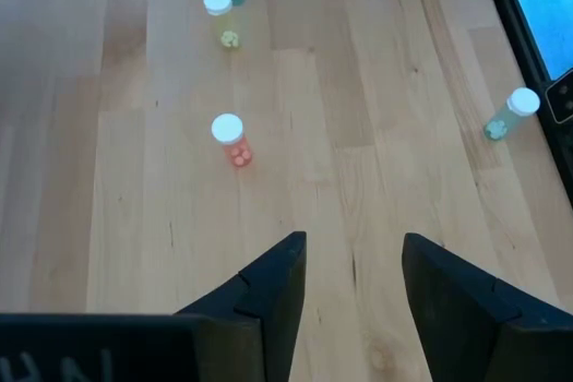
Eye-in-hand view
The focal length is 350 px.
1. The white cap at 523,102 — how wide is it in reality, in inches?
1.0
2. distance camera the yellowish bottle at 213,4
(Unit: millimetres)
345
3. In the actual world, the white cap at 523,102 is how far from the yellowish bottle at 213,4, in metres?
0.311
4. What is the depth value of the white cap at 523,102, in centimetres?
32.5
